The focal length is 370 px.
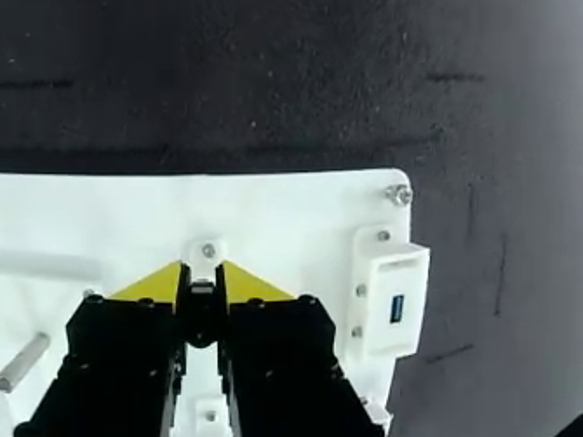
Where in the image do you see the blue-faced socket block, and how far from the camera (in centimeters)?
[388, 302], 15.0 centimeters

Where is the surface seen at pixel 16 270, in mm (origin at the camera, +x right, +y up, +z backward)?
(-117, -30, -129)

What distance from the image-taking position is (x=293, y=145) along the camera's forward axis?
0.523 ft

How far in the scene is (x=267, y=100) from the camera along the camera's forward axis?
0.503 feet

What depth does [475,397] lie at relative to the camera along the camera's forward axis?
0.221 metres

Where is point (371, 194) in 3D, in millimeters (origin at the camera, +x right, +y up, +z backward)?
(36, 10, -162)

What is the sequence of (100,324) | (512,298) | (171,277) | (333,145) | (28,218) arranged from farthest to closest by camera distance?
(512,298), (333,145), (28,218), (171,277), (100,324)

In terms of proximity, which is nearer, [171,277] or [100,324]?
[100,324]

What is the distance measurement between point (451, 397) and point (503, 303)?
0.227 feet

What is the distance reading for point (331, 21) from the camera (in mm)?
155

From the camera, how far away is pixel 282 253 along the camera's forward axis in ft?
0.514

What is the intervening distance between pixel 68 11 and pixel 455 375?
0.299 m

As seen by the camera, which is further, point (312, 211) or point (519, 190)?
point (519, 190)

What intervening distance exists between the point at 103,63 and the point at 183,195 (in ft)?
0.224

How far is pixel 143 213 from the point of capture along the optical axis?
0.140 meters

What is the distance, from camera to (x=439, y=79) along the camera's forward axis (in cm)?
17.5

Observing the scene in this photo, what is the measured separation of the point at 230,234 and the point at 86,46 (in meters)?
0.104

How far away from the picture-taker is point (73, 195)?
13.2 centimetres
